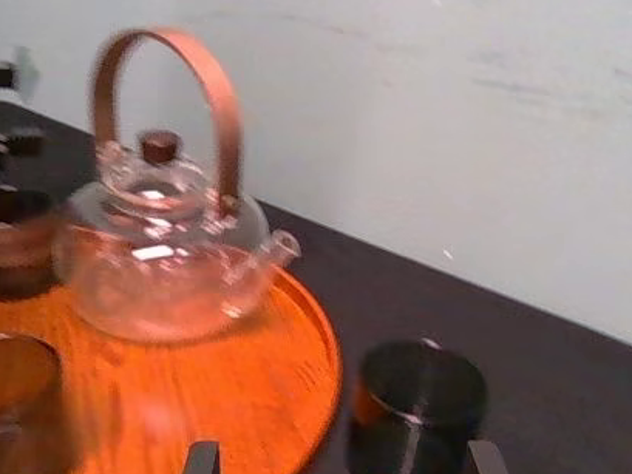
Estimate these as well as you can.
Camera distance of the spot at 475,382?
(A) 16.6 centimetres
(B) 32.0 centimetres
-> B
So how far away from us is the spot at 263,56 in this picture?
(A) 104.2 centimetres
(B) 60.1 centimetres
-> B
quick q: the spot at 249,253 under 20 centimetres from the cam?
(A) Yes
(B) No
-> B
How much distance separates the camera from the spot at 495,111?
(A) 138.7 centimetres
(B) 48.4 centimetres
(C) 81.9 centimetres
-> B
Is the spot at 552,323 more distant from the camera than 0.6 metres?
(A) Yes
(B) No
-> B
